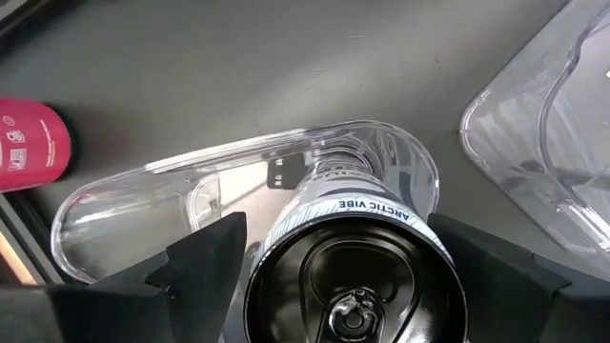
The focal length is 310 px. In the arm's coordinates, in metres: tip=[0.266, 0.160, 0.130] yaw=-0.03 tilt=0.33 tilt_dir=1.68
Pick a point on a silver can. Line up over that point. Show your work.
Silver can: at (357, 276)
Where the gripper would land: (336, 228)
Offset right in the picture ≈ 0.004 m
Offset up in the picture ≈ -0.005 m
Picture right, in the arm's axes = (cos(yaw), sin(yaw)) = (cos(-0.03), sin(-0.03)) = (1.000, -0.030)
Picture up, in the arm's axes = (-sin(yaw), cos(yaw)) = (0.030, 1.000)
Move = offset right × picture right + offset up × picture up = 0.004 × (1.000, -0.030) + (-0.005) × (0.030, 1.000) = (0.004, -0.005) m
New position = tip + move = (0.266, 0.160) + (0.004, -0.005) = (0.270, 0.155) m
Length of the move = √(0.004² + (-0.005)²) = 0.006 m
Lined up already (within 0.02 m)? 0.006 < 0.02, so yes
